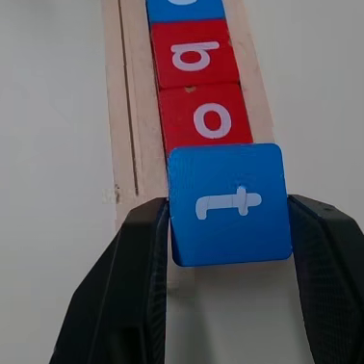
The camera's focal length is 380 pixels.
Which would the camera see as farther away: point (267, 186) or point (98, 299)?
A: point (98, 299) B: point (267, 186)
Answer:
B
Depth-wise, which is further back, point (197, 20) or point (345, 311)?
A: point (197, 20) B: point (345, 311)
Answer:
A
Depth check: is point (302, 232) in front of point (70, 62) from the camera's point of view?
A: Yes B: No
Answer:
A
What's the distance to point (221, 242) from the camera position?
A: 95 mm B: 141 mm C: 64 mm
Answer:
A
